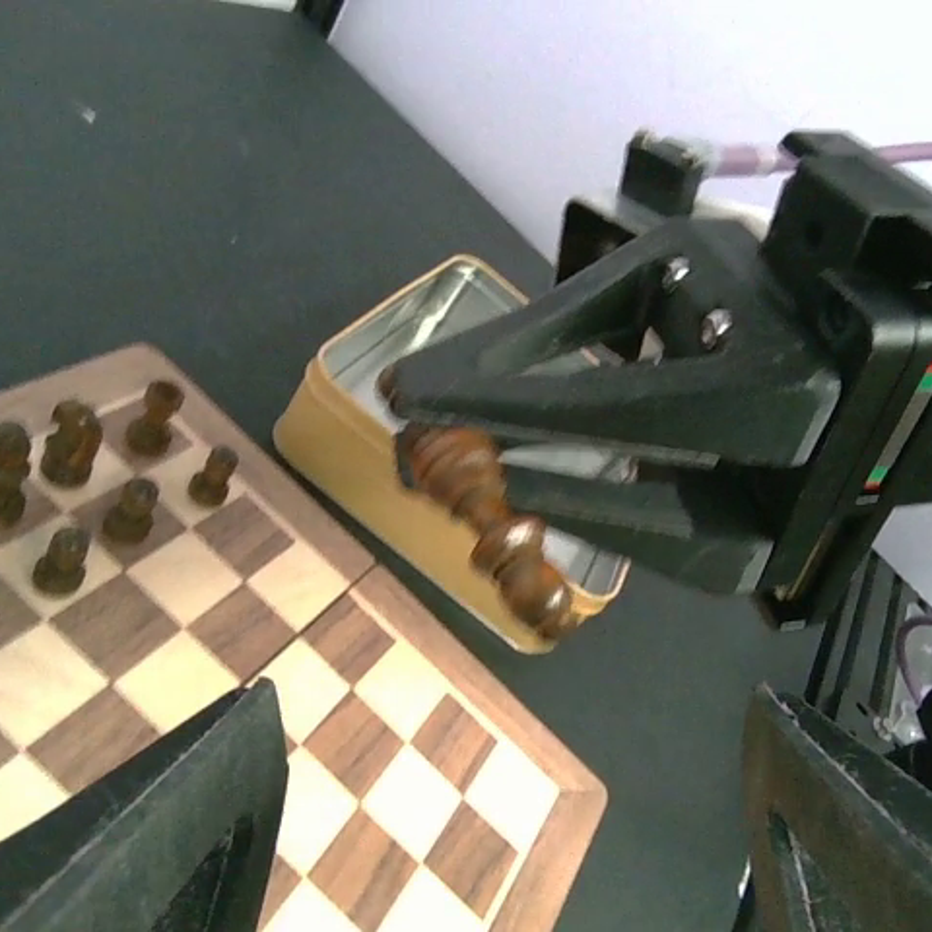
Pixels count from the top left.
alignment move for the board at (x=439, y=814) (cm)? Digits only. Positive means left and up. Answer: 2.8, -16.3
How far is the dark pawn at (x=61, y=571) from where the fingertips are (cm)? Digits only. Answer: 20.6
distance from camera to the board at (x=439, y=814) (cm)? Digits only. Answer: 27.8
